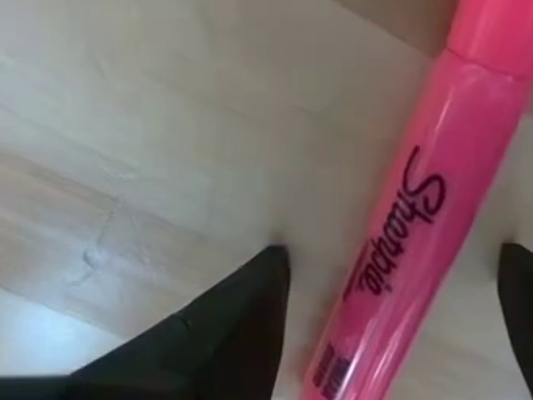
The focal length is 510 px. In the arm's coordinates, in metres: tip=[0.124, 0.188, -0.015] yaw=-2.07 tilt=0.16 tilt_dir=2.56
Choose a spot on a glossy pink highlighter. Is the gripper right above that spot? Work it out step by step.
Glossy pink highlighter: pixel (444, 190)
Spot straight below the gripper: (392, 264)
Offset right in the image ~ 0.007 m
Offset up in the image ~ 0.028 m
Image right, in the arm's axes = (cos(yaw), sin(yaw)) = (cos(-2.07), sin(-2.07)) = (-0.479, -0.878)
Image up, in the arm's axes = (-sin(yaw), cos(yaw)) = (0.878, -0.479)
Move = offset right * image right + offset up * image up = 0.007 * (-0.479, -0.878) + 0.028 * (0.878, -0.479) = (0.021, -0.020) m
Goal = tip + move = (0.124, 0.188) + (0.021, -0.020) = (0.145, 0.168) m
Distance to move = sqrt(0.021**2 + (-0.020)**2) = 0.029 m
Lined up (within 0.02 m)? 0.029 >= 0.02, so no
